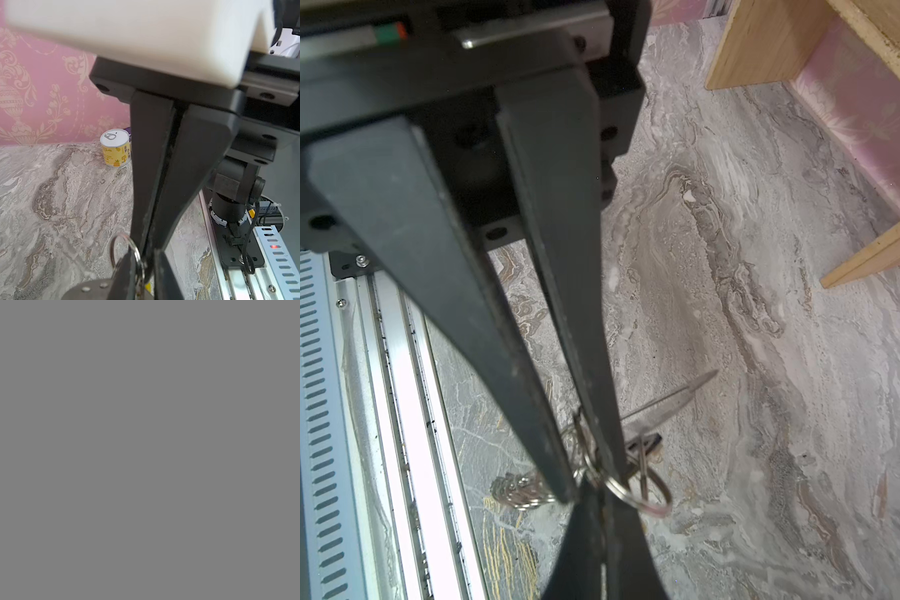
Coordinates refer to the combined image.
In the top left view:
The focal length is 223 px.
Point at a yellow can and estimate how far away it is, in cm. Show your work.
Location: (116, 149)
Endpoints: (114, 129), (117, 167)
Size in the image = √((117 − 114)² + (167 − 129)²) = 38 px
Actual size ≈ 9.5 cm
Depth = focal length × actual size ÷ size in the image = 223 × 9.5 ÷ 38 = 55.8 cm
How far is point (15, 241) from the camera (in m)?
0.430
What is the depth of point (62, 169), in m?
0.581
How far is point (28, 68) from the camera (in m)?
0.620
